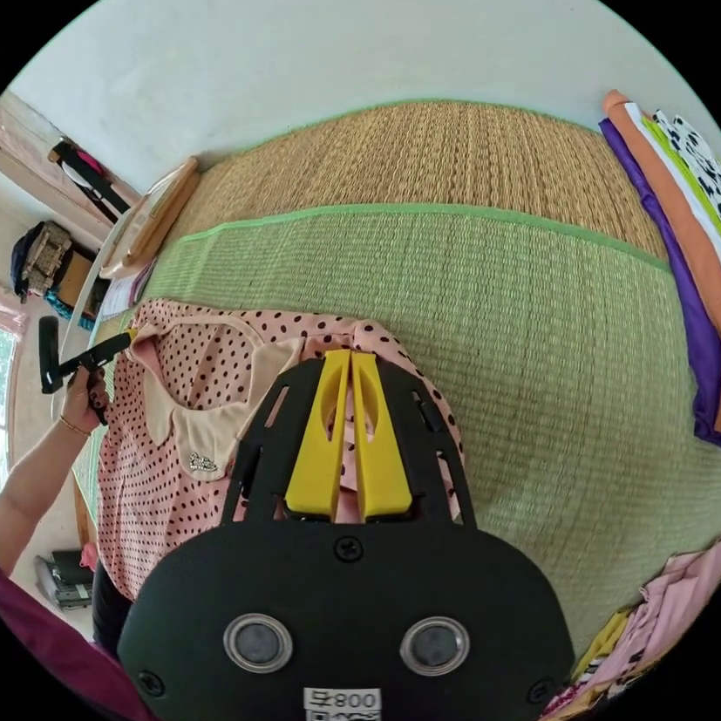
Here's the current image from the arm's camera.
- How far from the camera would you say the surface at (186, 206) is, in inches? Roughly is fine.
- It's about 17 in away.
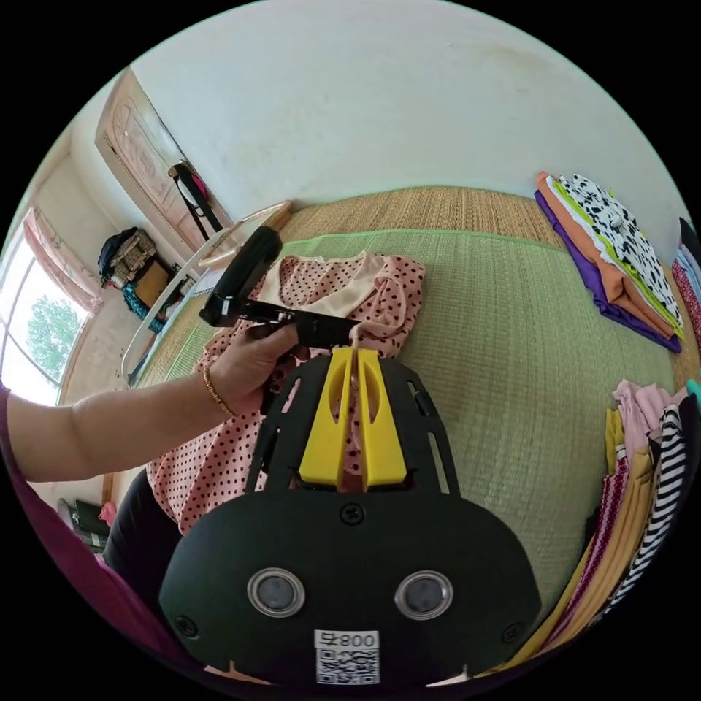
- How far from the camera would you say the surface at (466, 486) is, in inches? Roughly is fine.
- It's about 7 in away.
